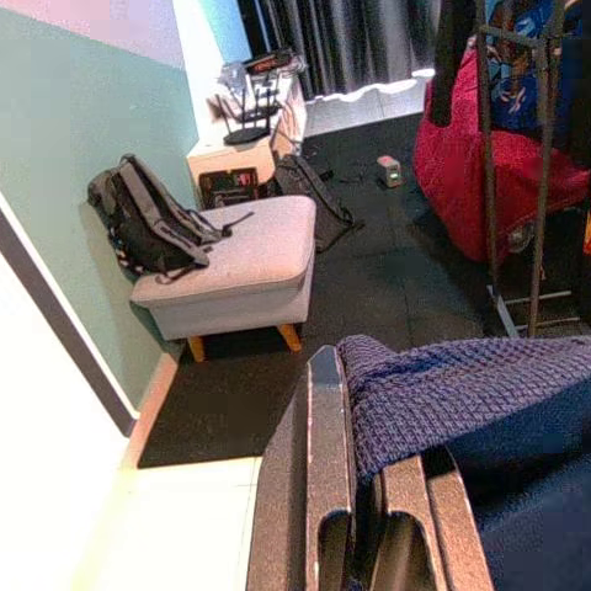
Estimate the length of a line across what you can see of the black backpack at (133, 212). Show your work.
Actual span ≈ 34.3 cm
Endpoints: (90, 184), (209, 263)
Span in pixels = √((209 - 90)² + (263 - 184)²) = 143 px
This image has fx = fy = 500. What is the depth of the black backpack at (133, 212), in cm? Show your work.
Distance from the camera = focal length · actual span / span in pixels = 500 · 34.3 / 143 = 119.9 cm
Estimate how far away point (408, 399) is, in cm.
7.4
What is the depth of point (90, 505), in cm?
106.5
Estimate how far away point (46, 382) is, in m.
1.004
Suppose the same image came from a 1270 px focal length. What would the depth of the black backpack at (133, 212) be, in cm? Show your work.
Distance from the camera = focal length · actual span / span in pixels = 1270 · 34.3 / 143 = 304.6 cm
